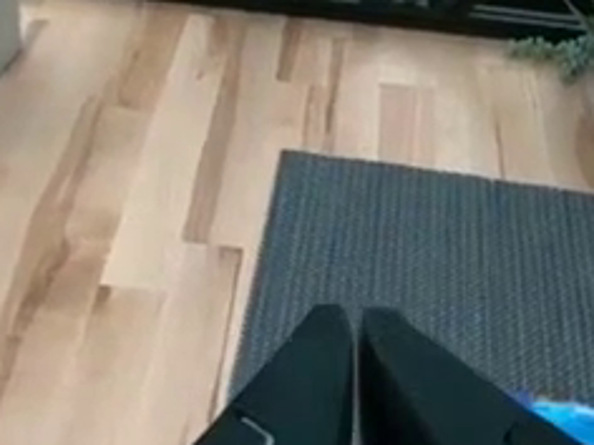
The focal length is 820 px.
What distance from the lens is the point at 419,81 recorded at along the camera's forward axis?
68.3cm

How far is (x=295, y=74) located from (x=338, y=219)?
165mm

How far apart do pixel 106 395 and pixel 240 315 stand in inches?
3.74

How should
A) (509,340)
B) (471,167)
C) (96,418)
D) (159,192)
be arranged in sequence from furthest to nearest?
(471,167) → (159,192) → (509,340) → (96,418)

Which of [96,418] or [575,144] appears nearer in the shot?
[96,418]

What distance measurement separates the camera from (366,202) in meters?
0.58

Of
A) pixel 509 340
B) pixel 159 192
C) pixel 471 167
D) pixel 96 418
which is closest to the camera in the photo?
pixel 96 418

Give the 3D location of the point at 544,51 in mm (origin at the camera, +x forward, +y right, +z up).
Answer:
(714, 217, 150)

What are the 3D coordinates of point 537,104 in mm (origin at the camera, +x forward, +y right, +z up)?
(674, 198, 98)

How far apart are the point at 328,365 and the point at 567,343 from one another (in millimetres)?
463

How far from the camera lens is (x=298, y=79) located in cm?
67.2

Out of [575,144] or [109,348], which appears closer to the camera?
[109,348]

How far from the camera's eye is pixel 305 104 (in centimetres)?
65.2

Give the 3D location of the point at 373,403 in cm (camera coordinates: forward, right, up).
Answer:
(8.9, 0.8, -2.0)

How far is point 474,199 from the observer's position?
23.37 inches

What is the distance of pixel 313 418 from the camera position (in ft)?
0.24

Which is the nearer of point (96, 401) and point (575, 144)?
point (96, 401)

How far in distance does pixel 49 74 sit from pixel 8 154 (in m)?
0.10

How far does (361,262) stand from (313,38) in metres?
0.25

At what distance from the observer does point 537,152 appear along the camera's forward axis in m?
0.64

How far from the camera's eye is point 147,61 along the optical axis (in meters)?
0.67

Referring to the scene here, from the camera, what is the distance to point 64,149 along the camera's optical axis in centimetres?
59.6

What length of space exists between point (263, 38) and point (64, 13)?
17.8 cm
